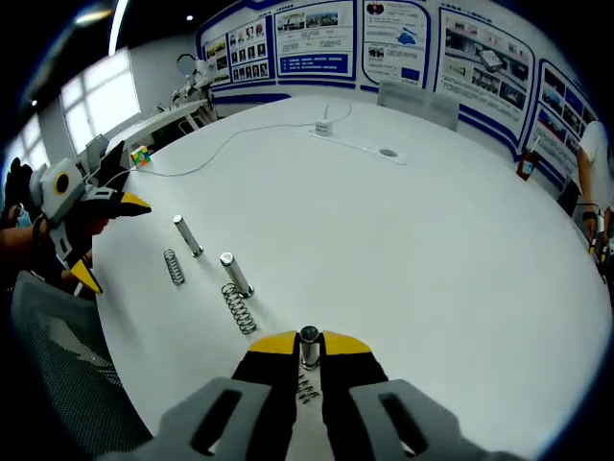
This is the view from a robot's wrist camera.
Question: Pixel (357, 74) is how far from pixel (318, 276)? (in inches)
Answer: ~91.3 inches

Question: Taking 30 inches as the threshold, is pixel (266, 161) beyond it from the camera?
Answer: no

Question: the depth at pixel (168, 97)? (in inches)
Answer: ~101.3 inches

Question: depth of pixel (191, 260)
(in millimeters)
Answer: ~216 millimeters

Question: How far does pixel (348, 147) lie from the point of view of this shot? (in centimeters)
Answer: ~41.4 centimeters

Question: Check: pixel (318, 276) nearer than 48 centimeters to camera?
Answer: yes

